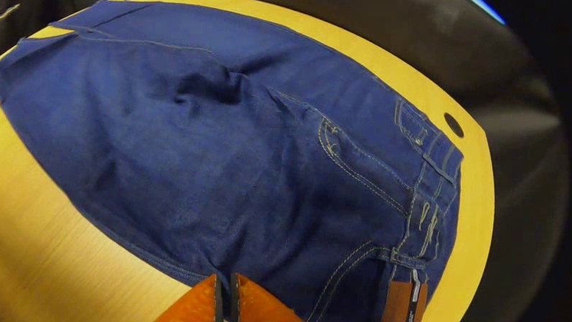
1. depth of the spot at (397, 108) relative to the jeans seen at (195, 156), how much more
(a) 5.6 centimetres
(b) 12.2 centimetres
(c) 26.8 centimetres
b
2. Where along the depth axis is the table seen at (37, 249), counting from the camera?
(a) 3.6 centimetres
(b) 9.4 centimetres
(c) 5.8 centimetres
b
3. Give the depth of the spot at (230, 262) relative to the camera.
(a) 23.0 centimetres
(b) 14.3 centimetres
b
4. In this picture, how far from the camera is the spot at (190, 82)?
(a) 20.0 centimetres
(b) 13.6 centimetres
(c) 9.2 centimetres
a
